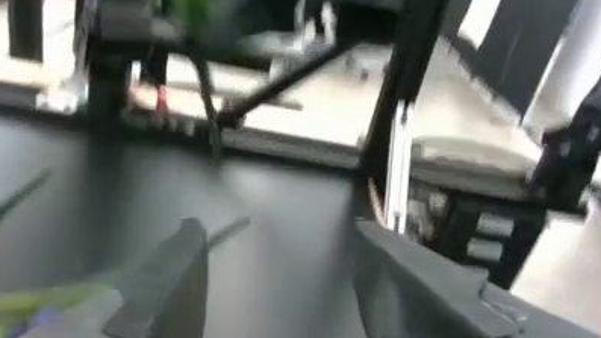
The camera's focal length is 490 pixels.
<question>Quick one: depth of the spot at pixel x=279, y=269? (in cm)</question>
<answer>~45.1 cm.</answer>
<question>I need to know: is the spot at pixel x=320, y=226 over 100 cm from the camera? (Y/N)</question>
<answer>N.</answer>
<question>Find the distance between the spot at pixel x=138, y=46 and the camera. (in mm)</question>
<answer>~567 mm.</answer>
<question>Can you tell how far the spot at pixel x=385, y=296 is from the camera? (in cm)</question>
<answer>~8.7 cm.</answer>
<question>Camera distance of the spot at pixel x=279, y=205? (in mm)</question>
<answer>~544 mm.</answer>
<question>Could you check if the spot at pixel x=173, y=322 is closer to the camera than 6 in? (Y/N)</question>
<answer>Y.</answer>
